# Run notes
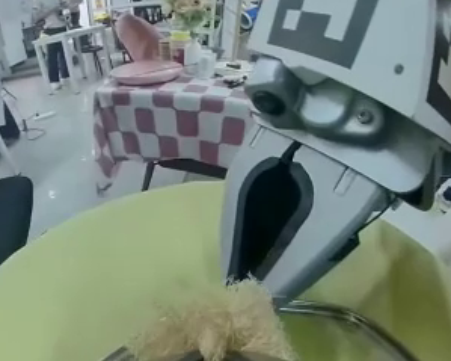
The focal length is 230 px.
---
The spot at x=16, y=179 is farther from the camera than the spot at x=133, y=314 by 48.7cm.
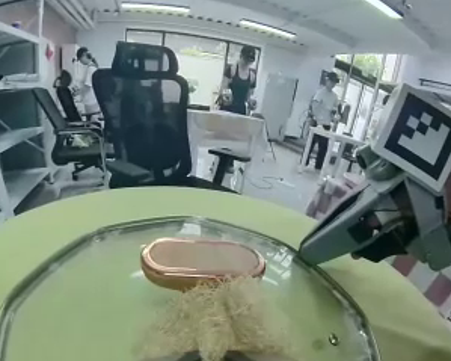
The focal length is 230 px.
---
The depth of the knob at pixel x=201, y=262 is 12.1cm.
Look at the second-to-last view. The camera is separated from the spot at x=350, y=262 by 19.1cm.
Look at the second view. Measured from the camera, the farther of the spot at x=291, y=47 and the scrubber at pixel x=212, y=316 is the spot at x=291, y=47.
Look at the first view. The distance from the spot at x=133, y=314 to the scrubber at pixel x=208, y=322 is 6.6cm.
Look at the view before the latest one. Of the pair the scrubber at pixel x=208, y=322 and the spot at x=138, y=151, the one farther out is the spot at x=138, y=151.
